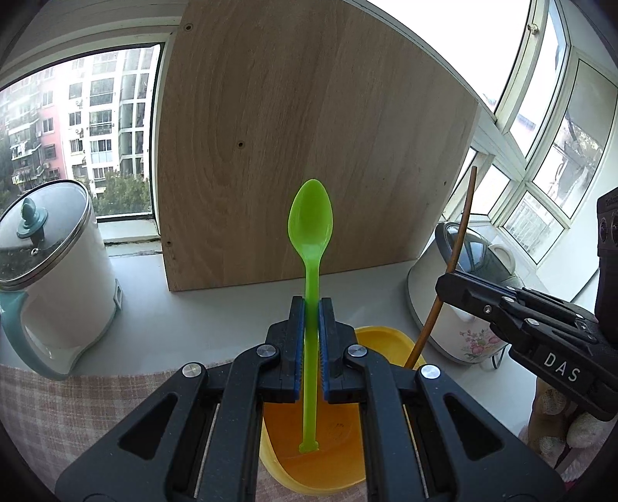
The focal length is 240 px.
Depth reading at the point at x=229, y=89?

About 189 mm

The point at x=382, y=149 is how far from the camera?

About 315 mm

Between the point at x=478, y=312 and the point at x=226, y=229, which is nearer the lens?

The point at x=478, y=312

